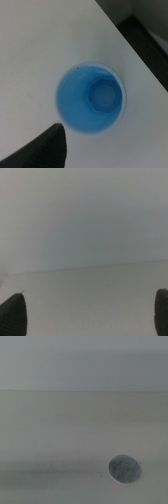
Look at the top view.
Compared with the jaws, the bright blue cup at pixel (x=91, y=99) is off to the left.
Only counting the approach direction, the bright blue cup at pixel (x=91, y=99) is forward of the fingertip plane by 14.7 centimetres.
